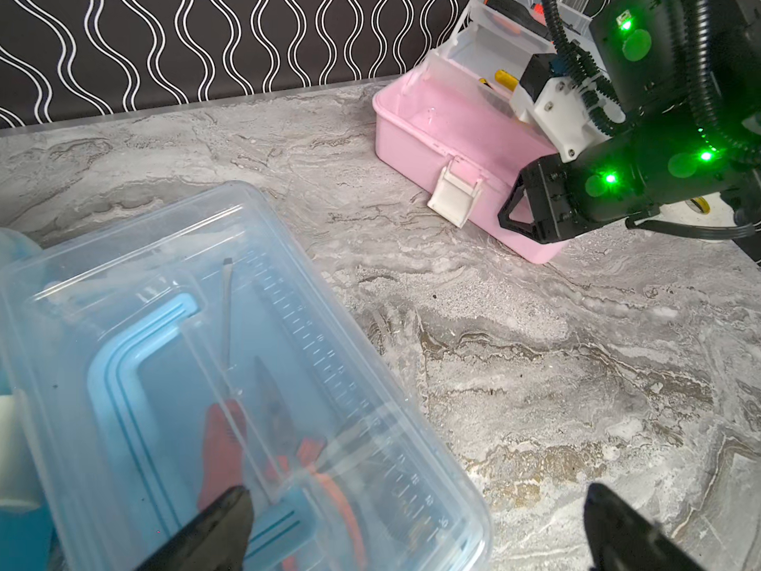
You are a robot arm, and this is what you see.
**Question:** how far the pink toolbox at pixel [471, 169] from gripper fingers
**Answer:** 32.2 cm

